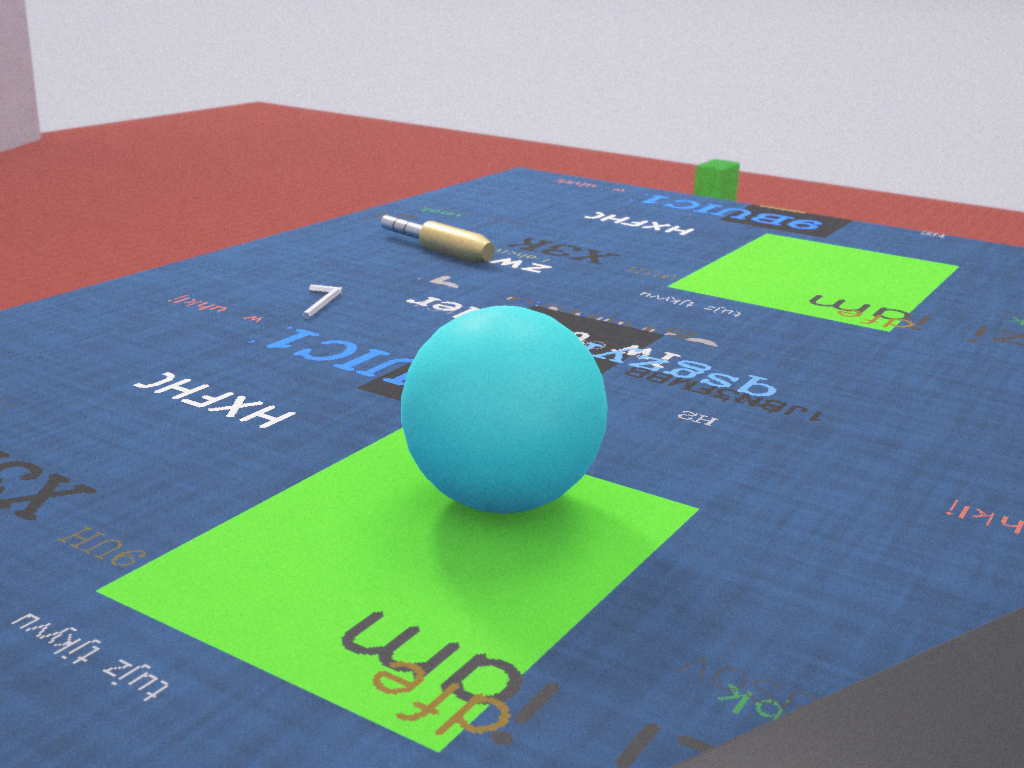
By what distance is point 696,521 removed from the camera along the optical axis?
0.926ft

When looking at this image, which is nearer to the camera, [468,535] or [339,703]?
[339,703]

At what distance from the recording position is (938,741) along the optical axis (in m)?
0.195

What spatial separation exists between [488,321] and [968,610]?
12.3 cm

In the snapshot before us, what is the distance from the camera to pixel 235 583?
0.249 meters

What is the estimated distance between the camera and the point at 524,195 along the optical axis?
2.015ft

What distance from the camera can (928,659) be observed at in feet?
0.713

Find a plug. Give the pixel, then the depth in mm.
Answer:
(444, 239), 492 mm

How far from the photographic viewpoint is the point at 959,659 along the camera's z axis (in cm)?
21.8

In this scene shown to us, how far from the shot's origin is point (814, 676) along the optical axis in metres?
0.225

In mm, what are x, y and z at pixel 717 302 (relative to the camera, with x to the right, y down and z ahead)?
(80, -32, 449)

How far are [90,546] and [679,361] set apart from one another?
0.661ft

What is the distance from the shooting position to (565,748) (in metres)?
0.203

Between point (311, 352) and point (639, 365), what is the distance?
0.357 ft

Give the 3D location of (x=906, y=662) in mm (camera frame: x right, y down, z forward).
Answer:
(74, 52, 216)

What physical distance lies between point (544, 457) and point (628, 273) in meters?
0.236

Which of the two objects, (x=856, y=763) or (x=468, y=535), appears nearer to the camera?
(x=856, y=763)

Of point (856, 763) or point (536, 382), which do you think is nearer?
point (856, 763)
